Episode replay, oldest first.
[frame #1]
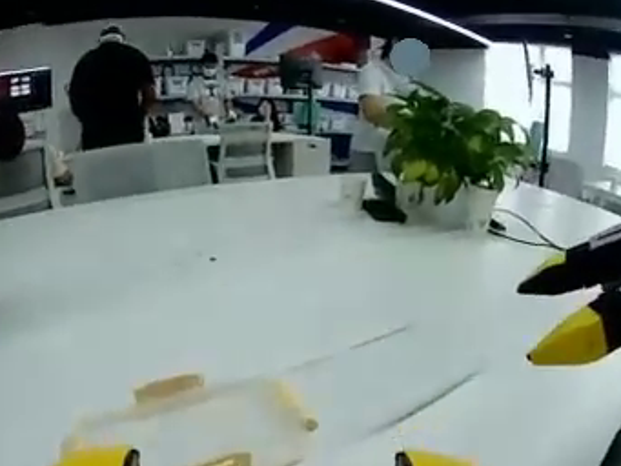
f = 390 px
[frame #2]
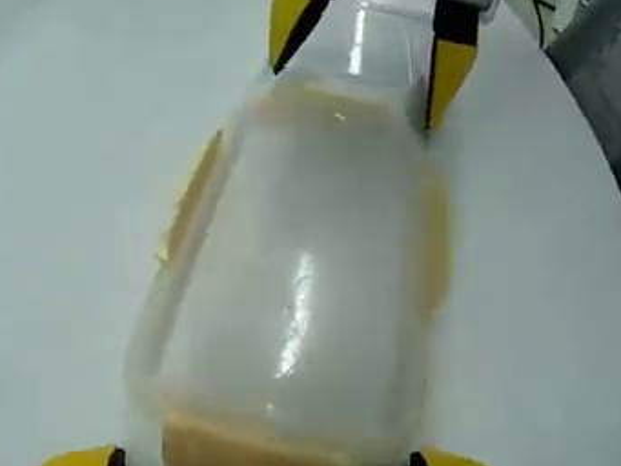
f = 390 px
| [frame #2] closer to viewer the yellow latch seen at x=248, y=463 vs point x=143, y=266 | the yellow latch seen at x=248, y=463 |
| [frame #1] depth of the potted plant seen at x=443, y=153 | 81.2 centimeters |
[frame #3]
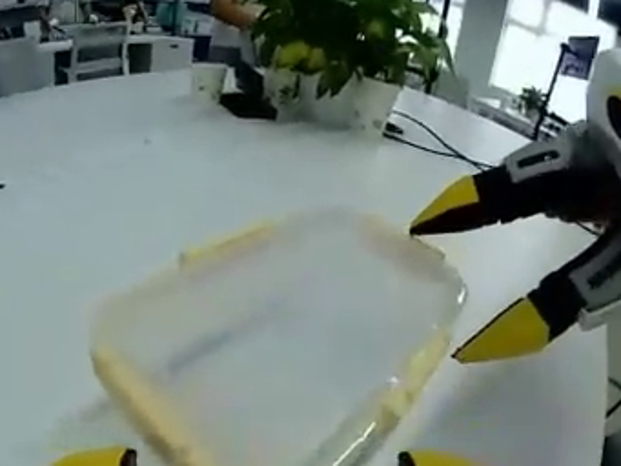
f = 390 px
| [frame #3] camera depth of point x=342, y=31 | 59.8 centimeters |
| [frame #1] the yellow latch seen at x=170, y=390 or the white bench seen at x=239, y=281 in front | the yellow latch |
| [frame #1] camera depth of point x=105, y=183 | 105.0 centimeters |
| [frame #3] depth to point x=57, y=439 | 13.6 centimeters |
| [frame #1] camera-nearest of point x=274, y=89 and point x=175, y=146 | point x=175, y=146 |
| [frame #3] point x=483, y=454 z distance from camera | 18.3 centimeters |
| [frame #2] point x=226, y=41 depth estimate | 27.3 centimeters |
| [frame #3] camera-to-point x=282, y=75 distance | 72.5 centimeters |
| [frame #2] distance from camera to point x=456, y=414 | 13.0 centimeters |
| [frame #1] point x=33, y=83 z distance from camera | 240.4 centimeters |
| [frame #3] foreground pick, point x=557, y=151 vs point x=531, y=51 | point x=557, y=151 |
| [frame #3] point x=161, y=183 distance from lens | 38.4 centimeters |
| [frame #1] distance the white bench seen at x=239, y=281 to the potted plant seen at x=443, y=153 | 54.0 centimeters |
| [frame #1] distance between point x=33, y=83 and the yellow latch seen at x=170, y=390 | 332.0 centimeters |
